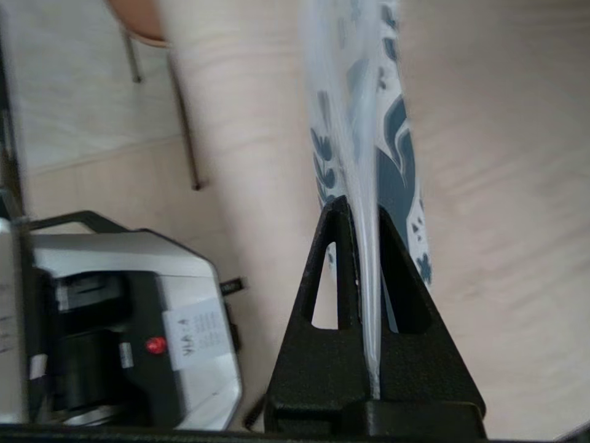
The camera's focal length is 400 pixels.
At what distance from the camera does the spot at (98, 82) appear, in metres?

1.233 m

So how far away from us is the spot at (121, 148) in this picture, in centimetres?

114.4 cm

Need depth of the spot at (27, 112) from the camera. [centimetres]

118.5 cm

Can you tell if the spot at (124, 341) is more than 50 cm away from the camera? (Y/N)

Y

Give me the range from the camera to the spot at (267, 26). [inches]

11.3 in

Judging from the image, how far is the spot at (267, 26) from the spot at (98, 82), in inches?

45.0 in

